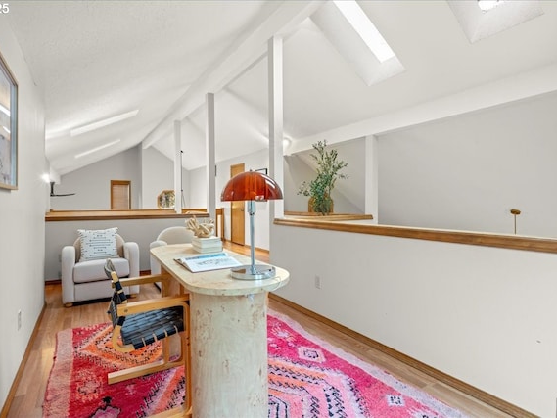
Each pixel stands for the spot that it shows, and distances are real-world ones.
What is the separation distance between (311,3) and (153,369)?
304 cm

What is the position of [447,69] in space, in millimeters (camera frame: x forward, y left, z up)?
(3069, -1589, 1313)

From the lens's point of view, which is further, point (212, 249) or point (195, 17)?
point (195, 17)

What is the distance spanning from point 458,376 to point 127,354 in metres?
2.10

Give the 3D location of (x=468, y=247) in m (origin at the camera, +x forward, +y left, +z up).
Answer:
(1.81, -1.05, -0.21)

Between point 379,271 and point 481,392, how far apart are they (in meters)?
0.86

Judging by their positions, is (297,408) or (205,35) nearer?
(297,408)

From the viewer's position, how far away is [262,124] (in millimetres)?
5691

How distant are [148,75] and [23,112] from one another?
1.69m

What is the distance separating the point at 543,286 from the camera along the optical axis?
5.02 feet

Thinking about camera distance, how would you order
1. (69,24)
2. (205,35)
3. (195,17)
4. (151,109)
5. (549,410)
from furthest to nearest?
1. (151,109)
2. (205,35)
3. (195,17)
4. (69,24)
5. (549,410)

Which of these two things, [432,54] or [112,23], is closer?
[112,23]

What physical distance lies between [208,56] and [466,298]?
359 cm

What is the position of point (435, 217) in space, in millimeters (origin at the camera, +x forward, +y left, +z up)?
(4706, -2254, -128)

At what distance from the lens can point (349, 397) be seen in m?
1.76

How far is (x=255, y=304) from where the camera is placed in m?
1.42

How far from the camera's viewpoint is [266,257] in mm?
5921

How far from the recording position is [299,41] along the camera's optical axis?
12.5ft

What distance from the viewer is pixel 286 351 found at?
2262mm

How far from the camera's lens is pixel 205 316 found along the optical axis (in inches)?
55.0

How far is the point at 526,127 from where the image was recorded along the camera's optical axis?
310 cm

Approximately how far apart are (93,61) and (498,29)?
10.5 ft

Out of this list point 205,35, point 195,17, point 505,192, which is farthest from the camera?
point 505,192
